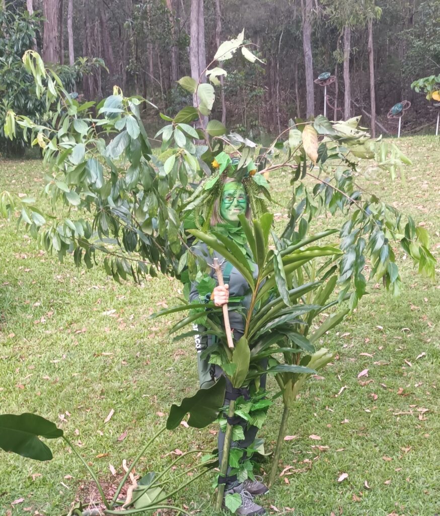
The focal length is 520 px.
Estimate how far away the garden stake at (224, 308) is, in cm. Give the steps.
Endpoints: (215, 257), (232, 349)
Real span ≈ 40.1 cm
Apparent span = sqrt((232 - 215)^2 + (349 - 257)^2) = 94 px
Depth = focal length * real span / apparent span = 520 * 40.1 / 94 = 221.8 cm
